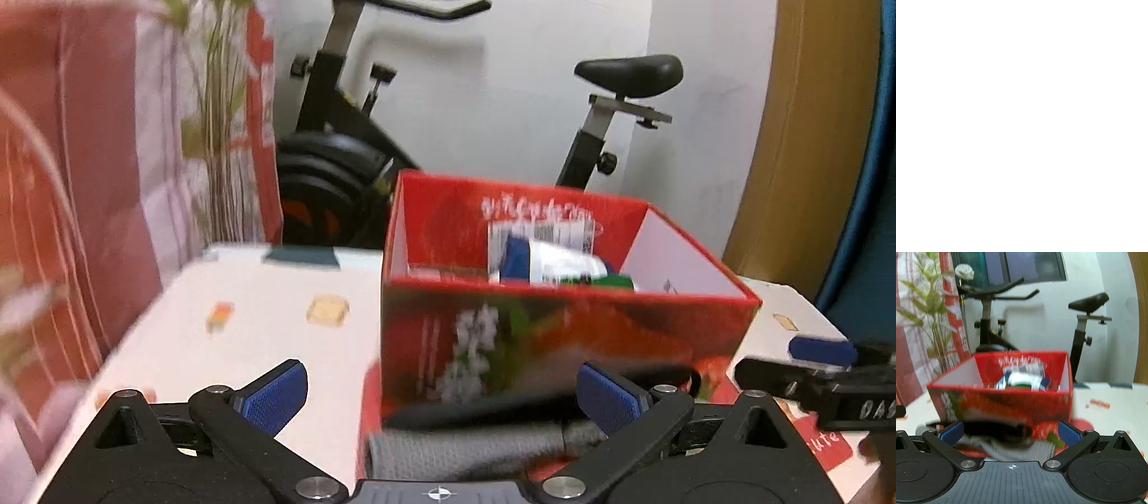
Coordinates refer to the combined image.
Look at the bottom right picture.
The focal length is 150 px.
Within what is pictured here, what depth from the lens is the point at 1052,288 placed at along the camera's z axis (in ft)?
2.939

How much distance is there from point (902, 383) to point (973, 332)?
87.1cm

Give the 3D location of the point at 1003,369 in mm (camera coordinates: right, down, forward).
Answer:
(-58, -26, 455)

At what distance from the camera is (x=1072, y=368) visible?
0.820 metres

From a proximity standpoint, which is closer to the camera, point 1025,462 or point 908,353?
point 1025,462

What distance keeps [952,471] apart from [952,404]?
0.248 m

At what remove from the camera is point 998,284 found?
1118 mm

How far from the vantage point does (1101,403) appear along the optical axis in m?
0.351

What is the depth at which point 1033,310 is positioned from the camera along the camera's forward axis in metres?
1.006

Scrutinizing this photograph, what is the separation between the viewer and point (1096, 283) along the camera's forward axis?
2.534 feet

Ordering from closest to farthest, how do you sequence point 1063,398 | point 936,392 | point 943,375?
point 1063,398 < point 936,392 < point 943,375

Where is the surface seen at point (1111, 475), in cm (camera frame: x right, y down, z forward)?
(4.1, 4.2, 4.4)

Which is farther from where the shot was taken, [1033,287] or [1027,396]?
[1033,287]

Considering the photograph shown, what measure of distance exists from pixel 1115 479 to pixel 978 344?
1.265 metres

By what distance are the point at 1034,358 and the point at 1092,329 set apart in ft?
2.553

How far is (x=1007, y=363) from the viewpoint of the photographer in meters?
0.443

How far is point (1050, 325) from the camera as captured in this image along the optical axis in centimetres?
101.5
